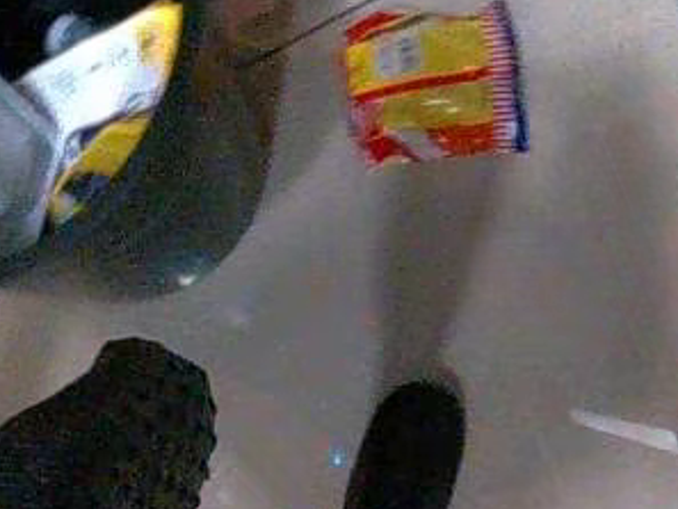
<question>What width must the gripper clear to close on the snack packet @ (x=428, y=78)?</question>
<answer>I'd put it at 111 millimetres.</answer>
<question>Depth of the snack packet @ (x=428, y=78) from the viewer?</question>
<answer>It's 592 millimetres away.</answer>
